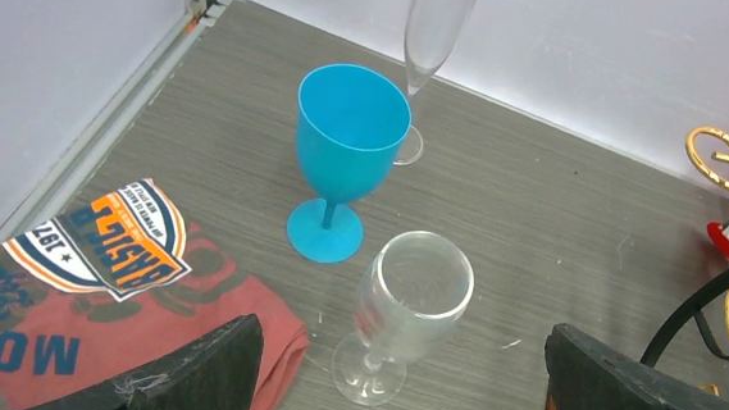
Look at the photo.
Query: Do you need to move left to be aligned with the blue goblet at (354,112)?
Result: Yes
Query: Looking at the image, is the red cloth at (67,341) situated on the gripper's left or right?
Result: Left
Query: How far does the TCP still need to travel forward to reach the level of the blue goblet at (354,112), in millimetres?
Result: 274 mm
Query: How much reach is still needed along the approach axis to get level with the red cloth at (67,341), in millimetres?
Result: 99 mm
